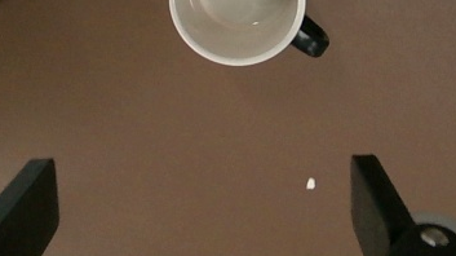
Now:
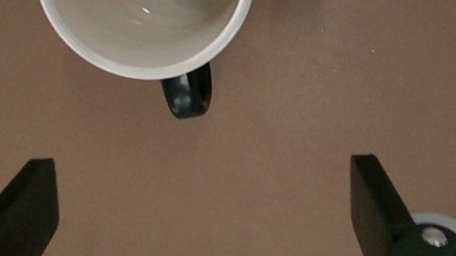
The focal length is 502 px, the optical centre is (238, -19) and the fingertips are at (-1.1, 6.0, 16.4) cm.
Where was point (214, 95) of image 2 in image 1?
[326, 30]
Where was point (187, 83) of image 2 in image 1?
[305, 34]
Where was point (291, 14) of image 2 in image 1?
out of view
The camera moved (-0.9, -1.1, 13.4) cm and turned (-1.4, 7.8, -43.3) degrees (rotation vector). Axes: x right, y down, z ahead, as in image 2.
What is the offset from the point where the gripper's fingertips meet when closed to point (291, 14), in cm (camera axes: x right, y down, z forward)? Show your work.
Match in image 1: out of view, so can't triangulate
Estimated depth ~ 29.8 cm
Right of the camera = (x - centre x) * depth / focal length = (291 - 238) * 29.8 / 502 = 3.1 cm
Down from the camera = (y - centre y) * depth / focal length = (14 - (-19)) * 29.8 / 502 = 2.0 cm
From the fingertips = (right, down, depth) - fingertips = (3.1, 2.0, 29.8) - (-1.1, 6.0, 16.4) = (4.2, -4.0, 13.4) cm
If I closed now, would that point be between the fingertips? no
